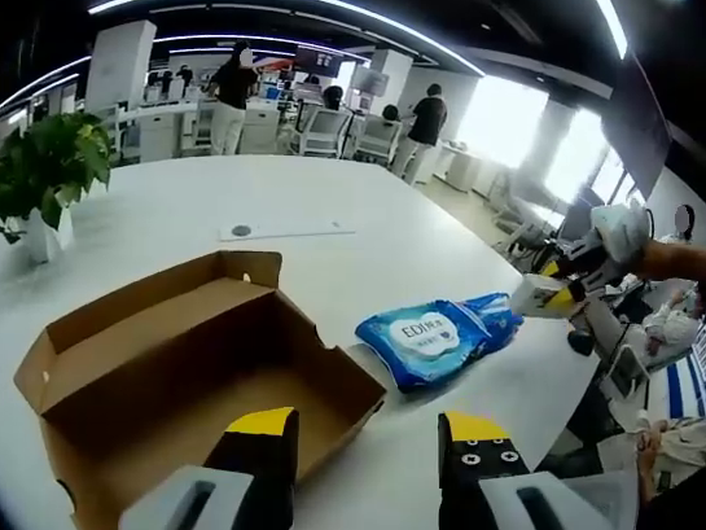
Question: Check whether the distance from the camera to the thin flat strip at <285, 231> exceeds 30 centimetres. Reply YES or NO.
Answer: YES

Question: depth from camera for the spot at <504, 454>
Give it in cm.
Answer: 6.2 centimetres or so.

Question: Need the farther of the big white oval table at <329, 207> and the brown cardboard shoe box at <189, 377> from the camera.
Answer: The big white oval table sits farther back.

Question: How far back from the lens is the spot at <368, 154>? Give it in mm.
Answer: Around 3002 millimetres.

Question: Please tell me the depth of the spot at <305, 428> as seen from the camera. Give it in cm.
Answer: The spot at <305, 428> sits about 24.1 centimetres away.

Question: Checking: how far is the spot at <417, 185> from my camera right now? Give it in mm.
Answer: It's about 3621 millimetres away.

